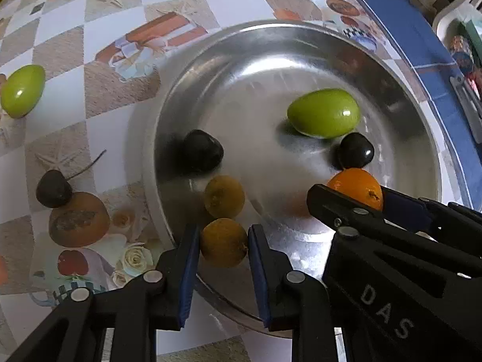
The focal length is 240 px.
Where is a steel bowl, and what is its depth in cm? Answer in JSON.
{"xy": [406, 94], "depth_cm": 16.5}
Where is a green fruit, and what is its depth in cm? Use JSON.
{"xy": [323, 112], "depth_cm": 15.1}
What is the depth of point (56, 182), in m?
0.140
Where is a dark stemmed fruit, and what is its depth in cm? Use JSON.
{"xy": [53, 191], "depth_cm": 13.7}
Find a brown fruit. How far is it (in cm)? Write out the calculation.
Location: (224, 197)
Opposite edges: (203, 196), (245, 196)
Span in pixels = 245 − 203 = 42 px
Actual span ≈ 2.5 cm
Distance = focal length × actual span / span in pixels = 240 × 2.5 / 42 = 14.3 cm
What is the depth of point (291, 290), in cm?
6.9
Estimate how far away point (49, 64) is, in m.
0.182
